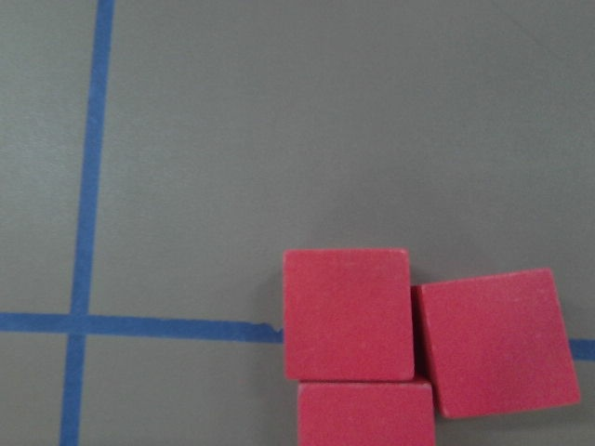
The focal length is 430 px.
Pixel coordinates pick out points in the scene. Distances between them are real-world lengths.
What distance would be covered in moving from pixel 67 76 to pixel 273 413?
21.6cm

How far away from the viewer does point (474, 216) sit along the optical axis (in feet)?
0.72

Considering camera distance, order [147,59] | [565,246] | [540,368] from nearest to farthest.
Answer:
[540,368] → [565,246] → [147,59]

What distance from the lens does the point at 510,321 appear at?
166 mm

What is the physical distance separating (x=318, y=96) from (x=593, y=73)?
14.6 cm

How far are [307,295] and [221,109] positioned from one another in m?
0.12

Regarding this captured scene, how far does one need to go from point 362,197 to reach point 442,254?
0.164 ft

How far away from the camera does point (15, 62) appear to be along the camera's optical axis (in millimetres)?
247

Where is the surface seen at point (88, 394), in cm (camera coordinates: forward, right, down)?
(22.0, -10.7, 8.7)

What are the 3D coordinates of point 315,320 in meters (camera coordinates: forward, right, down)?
(0.170, 0.007, 0.037)

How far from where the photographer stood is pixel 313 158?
0.753 feet

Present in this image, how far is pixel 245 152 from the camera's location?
232 mm

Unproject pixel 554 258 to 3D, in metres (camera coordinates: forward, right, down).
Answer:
(0.215, 0.128, 0.017)

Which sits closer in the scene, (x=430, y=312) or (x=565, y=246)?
(x=430, y=312)

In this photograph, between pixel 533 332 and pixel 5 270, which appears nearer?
pixel 533 332

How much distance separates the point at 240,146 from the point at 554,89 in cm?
16.9

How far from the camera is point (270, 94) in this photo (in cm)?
23.5

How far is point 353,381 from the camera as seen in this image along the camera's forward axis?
0.551ft

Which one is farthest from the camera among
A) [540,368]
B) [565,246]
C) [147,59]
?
[147,59]

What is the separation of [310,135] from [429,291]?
0.11 metres

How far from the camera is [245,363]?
21.7 centimetres

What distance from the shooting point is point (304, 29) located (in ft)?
0.78

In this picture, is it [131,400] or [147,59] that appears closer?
[131,400]
